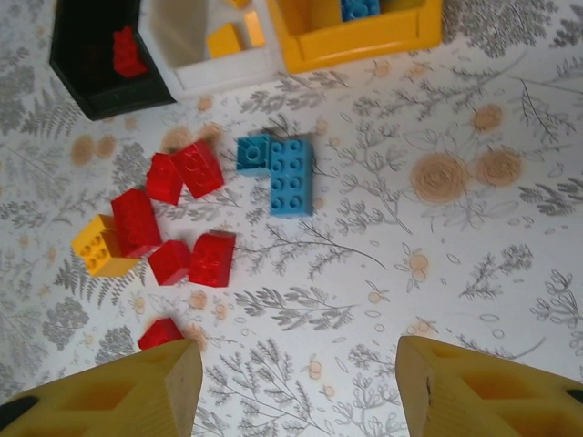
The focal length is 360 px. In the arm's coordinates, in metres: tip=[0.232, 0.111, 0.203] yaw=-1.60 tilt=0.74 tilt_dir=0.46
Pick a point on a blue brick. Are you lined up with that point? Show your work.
Blue brick: pixel (292, 155)
Going straight down, the gripper lands at: (397, 311)
Offset right in the image: about -0.072 m
Offset up in the image: about 0.127 m
Image right, in the arm's axes = (cos(yaw), sin(yaw)) = (cos(-1.60), sin(-1.60)) = (-0.029, -1.000)
Image up, in the arm's axes = (-sin(yaw), cos(yaw)) = (1.000, -0.029)
Move = offset right * image right + offset up * image up = -0.072 * (-0.029, -1.000) + 0.127 * (1.000, -0.029) = (0.129, 0.068) m
Target = tip + move = (0.232, 0.111) + (0.129, 0.068) = (0.361, 0.179) m
Length of the move = sqrt(0.129^2 + 0.068^2) = 0.146 m
Lined up (within 0.02 m)? 0.146 >= 0.02, so no
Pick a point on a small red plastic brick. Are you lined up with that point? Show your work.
Small red plastic brick: pixel (162, 332)
Going straight down, the gripper lands at: (397, 311)
Offset right in the image: about -0.207 m
Offset up in the image: about -0.019 m
Image right, in the arm's axes = (cos(yaw), sin(yaw)) = (cos(-1.60), sin(-1.60)) = (-0.029, -1.000)
Image up, in the arm's axes = (-sin(yaw), cos(yaw)) = (1.000, -0.029)
Move = offset right * image right + offset up * image up = -0.207 * (-0.029, -1.000) + (-0.019) * (1.000, -0.029) = (-0.013, 0.208) m
Target = tip + move = (0.232, 0.111) + (-0.013, 0.208) = (0.219, 0.319) m
Length of the move = sqrt((-0.013)^2 + 0.208^2) = 0.208 m
Lined up (within 0.02 m)? 0.208 >= 0.02, so no
